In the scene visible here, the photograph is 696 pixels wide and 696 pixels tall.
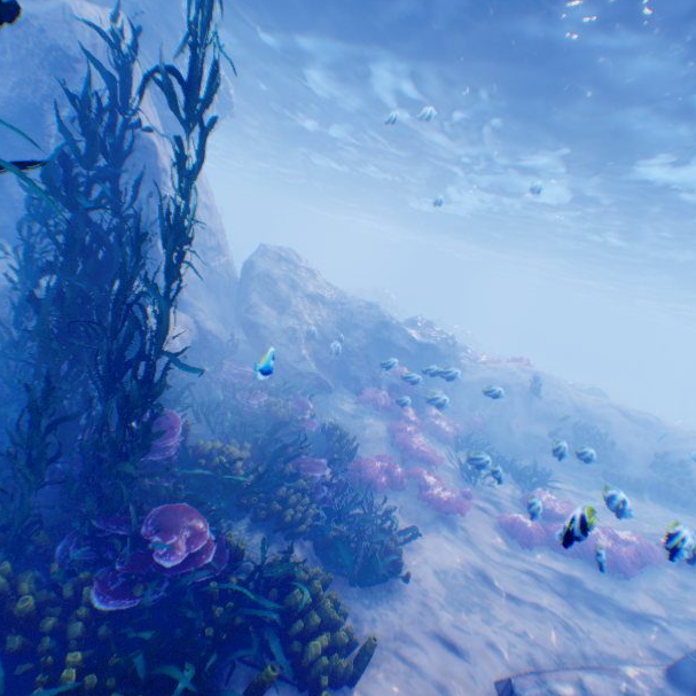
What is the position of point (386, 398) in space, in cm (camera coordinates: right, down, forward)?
(151, 195, 1432)

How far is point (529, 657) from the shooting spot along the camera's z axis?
662 cm

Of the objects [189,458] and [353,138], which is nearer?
[189,458]

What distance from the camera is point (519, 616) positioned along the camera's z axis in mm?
7517

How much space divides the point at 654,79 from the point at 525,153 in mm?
6756

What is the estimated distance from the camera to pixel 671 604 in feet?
28.2

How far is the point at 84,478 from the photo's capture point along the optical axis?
549 centimetres

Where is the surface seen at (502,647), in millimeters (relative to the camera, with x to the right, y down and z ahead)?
(2751, 5320, 6644)

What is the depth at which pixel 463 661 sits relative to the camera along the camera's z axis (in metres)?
6.17

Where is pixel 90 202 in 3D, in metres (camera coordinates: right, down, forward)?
(-3.67, -2.08, 5.15)

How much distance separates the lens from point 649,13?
8.08 metres

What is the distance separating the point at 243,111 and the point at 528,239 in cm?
2562

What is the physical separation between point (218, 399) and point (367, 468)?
4.67 m

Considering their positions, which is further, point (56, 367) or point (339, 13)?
point (339, 13)

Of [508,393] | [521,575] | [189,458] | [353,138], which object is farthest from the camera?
[353,138]

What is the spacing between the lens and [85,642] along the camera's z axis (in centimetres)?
418

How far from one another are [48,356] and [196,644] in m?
4.59

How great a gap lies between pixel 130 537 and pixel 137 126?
6.06 m

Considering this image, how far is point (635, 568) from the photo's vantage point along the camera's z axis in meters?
9.58

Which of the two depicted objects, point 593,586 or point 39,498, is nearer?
point 39,498

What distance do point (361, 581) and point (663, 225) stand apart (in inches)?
955

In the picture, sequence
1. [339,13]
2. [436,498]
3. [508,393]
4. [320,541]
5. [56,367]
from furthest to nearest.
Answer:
[508,393] → [339,13] → [436,498] → [320,541] → [56,367]

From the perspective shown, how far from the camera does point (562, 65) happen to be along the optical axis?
412 inches
